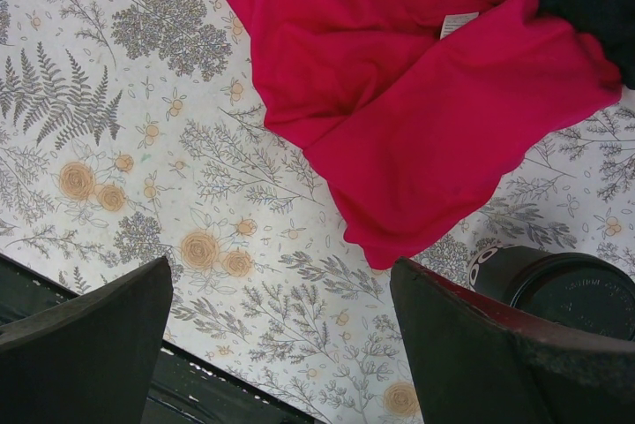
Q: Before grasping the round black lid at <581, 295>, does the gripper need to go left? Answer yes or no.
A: no
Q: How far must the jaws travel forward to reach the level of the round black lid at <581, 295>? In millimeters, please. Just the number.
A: 37
